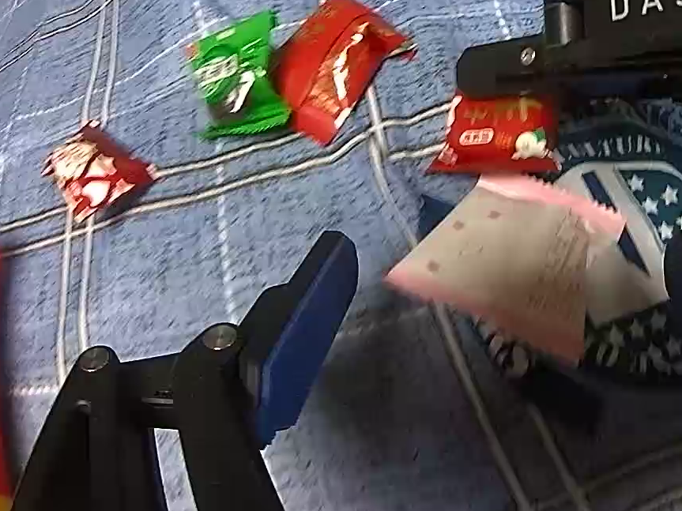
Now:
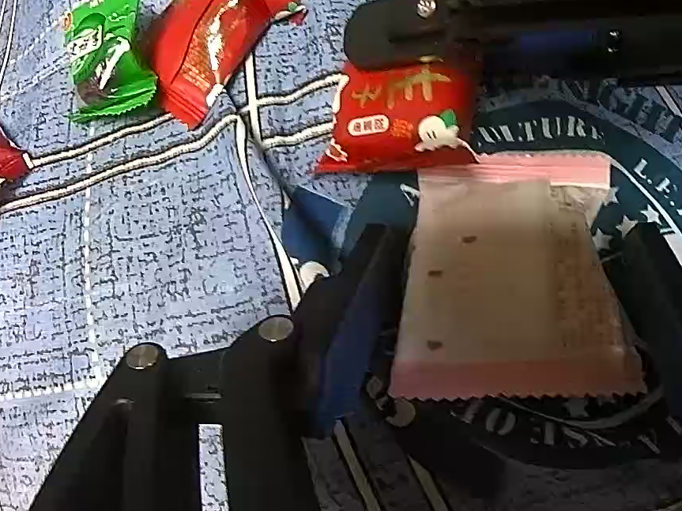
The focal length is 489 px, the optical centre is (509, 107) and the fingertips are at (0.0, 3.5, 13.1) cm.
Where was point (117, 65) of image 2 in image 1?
[250, 91]
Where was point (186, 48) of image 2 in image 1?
[313, 78]
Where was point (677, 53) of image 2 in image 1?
out of view
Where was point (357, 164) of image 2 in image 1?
[463, 167]
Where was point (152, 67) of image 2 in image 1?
[281, 93]
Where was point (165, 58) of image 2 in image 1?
[293, 86]
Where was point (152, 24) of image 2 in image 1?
[273, 56]
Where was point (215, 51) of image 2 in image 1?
[341, 82]
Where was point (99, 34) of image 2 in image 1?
[232, 63]
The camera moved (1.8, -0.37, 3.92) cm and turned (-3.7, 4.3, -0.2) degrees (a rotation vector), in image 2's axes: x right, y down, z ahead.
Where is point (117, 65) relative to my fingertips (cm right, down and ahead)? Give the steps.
In image 1: (250, 91)
Lens distortion: too large to triangulate
Depth: about 12.3 cm
Right of the camera: about -13.0 cm
Down from the camera: about -1.4 cm
From the fingertips = (right, down, depth) - fingertips = (-13.0, -1.4, 12.3) - (0.0, 3.5, 13.1) = (-13.0, -4.9, -0.8) cm
If I closed now, would that point be between the fingertips? no
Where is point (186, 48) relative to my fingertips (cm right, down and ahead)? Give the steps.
In image 1: (313, 78)
Lens distortion: too large to triangulate
Depth: about 14.0 cm
Right of the camera: about -11.1 cm
Down from the camera: about -2.0 cm
From the fingertips = (right, down, depth) - fingertips = (-11.1, -2.0, 14.0) - (0.0, 3.5, 13.1) = (-11.1, -5.5, 0.9) cm
If I closed now, would that point be between the fingertips? no
